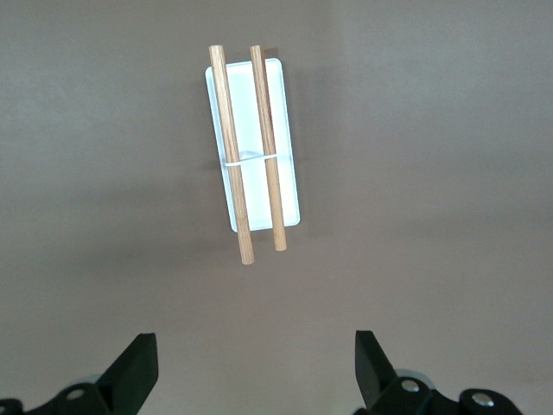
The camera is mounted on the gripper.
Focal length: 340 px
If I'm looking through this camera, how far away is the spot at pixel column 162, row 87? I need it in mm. 466
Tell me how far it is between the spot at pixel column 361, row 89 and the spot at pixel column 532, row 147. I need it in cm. 27.9
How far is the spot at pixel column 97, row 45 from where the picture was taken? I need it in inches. 17.7
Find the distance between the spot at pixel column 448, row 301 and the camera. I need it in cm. 56.3
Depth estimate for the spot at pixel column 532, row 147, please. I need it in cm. 50.2
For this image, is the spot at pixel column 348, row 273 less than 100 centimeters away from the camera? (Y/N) Y
